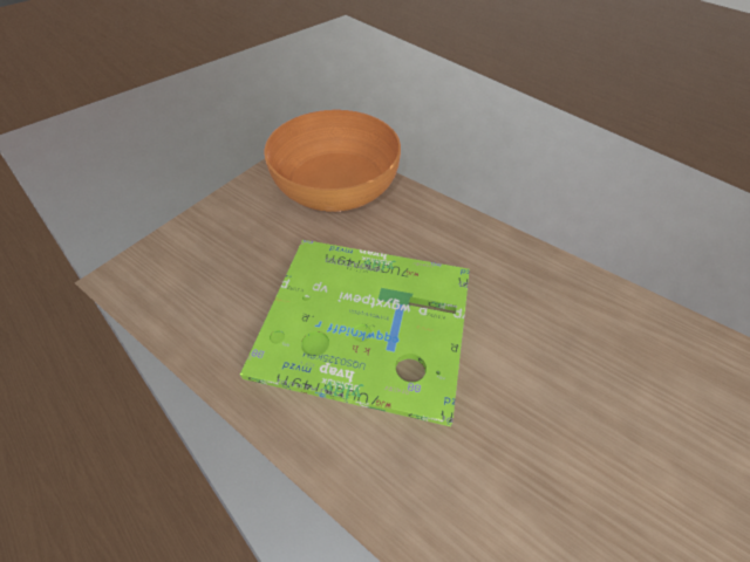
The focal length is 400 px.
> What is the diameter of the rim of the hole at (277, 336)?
15 mm.
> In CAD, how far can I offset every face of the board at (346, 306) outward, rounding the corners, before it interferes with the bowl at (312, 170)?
43 mm.
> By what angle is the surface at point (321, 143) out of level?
52°.
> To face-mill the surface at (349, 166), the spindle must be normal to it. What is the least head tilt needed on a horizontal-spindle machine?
90°.
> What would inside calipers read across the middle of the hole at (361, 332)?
20 mm.
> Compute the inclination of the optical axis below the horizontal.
52°.
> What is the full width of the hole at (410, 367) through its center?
29 mm.
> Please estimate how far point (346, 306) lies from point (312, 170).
236 mm.
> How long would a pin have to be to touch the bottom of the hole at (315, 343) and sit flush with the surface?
6 mm.
